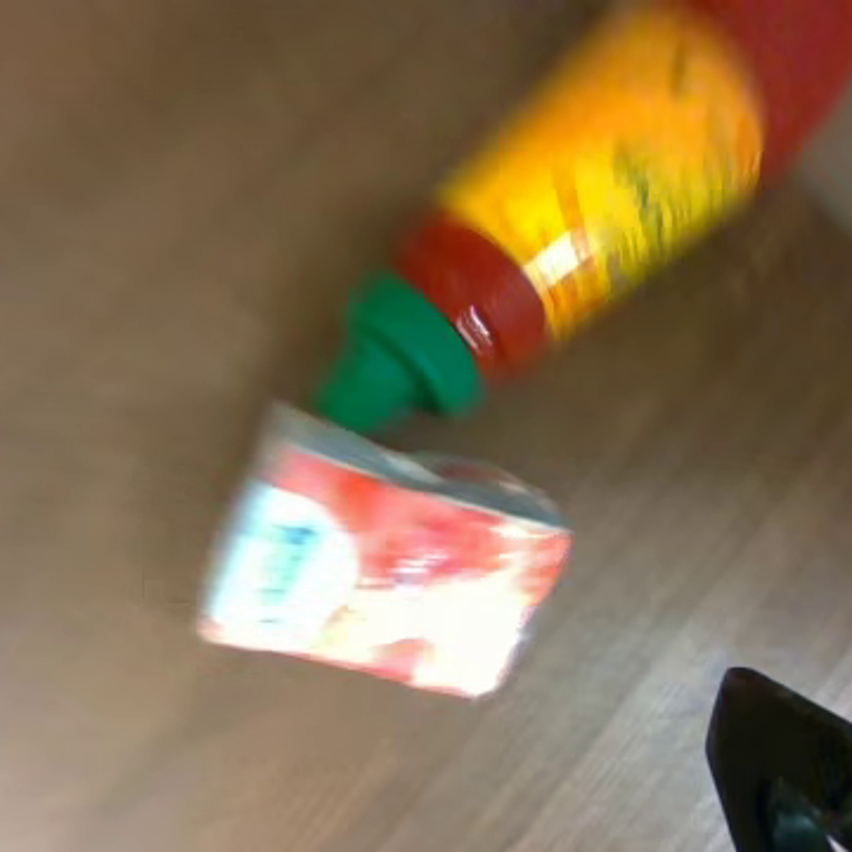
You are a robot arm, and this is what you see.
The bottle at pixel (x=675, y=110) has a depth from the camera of 7 inches.
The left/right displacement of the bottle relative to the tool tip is 3 inches to the right.
